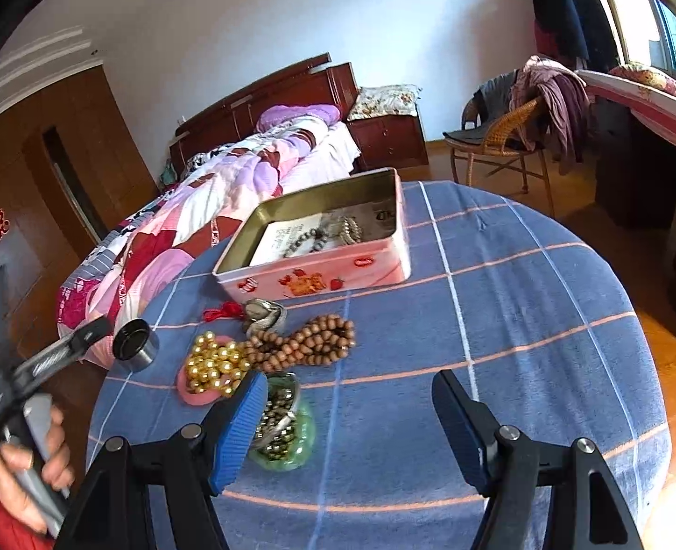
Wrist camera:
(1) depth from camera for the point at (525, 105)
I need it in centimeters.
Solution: Maybe 69.5 cm.
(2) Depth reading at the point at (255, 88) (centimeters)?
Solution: Approximately 205.4 cm.
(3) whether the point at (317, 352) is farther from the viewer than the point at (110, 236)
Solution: no
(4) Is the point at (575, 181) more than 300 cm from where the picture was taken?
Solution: no
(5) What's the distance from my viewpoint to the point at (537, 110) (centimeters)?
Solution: That's 69.8 cm.
